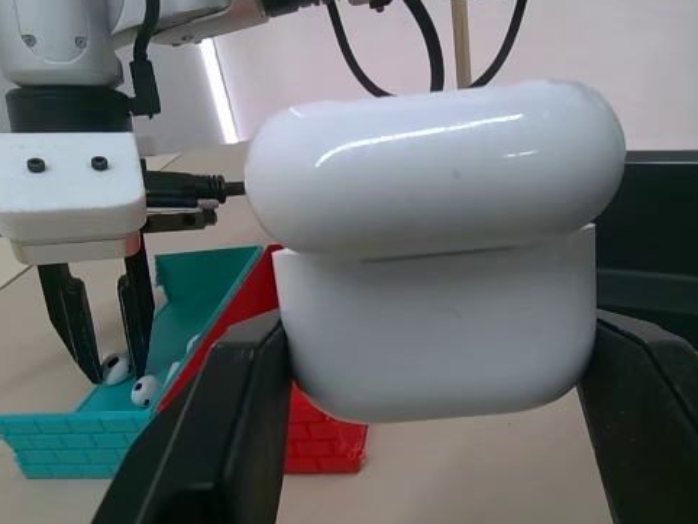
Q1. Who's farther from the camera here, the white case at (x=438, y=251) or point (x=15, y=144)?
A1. Point (x=15, y=144)

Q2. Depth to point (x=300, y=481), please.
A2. About 21.0 centimeters

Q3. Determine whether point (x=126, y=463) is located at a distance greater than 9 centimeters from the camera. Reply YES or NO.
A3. NO

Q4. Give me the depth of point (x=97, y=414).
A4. About 22.0 centimeters

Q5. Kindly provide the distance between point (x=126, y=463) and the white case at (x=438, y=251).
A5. About 4.6 centimeters

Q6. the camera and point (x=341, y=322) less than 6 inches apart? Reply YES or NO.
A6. YES

